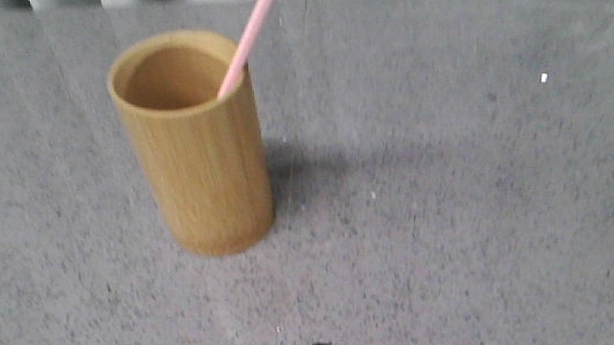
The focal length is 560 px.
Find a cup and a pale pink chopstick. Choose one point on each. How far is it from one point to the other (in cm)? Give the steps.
Cup: at (196, 140), depth ~ 31.1 cm
Pale pink chopstick: at (256, 13), depth ~ 29.1 cm
Gap across the image ~ 7.1 cm
Depth gap = 31.1 - 29.1 = 2.0 cm
Total distance = sqrt(gap across the image**2 + depth gap**2) = sqrt(7.1**2 + 2.0**2) = 7.4 cm
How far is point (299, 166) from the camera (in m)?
0.451
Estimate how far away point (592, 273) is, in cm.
36.8
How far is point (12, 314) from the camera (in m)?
0.381
